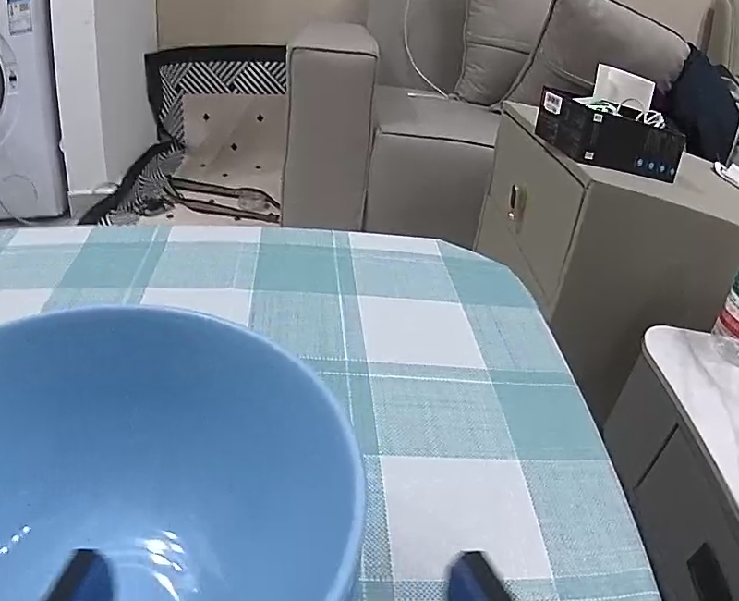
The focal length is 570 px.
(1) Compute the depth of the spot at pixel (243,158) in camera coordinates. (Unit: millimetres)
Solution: The depth is 1962 millimetres.
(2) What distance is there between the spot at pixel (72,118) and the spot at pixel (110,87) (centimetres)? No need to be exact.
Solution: It comes to 14 centimetres.
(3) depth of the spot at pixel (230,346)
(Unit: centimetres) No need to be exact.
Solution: Approximately 18 centimetres.
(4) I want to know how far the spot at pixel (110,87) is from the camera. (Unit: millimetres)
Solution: 1415 millimetres from the camera.
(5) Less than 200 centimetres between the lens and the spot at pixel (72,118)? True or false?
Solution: True
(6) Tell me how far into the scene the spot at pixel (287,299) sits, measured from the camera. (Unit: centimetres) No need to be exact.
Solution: Around 39 centimetres.
